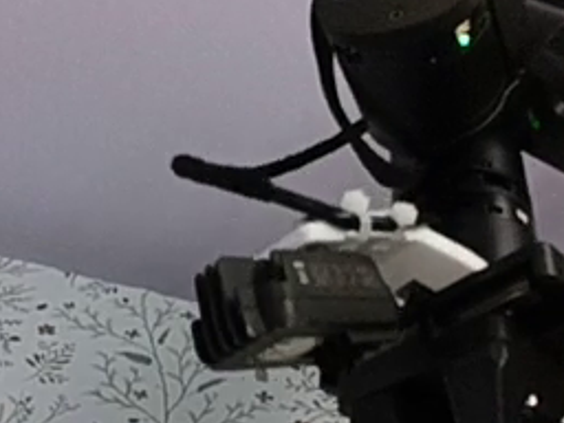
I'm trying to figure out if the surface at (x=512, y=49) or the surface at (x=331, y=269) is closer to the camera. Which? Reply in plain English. The surface at (x=331, y=269) sits closer.
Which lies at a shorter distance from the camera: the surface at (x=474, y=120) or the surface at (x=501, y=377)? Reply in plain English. Should be the surface at (x=501, y=377).
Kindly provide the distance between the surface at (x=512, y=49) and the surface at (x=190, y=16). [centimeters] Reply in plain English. About 47.4 cm.
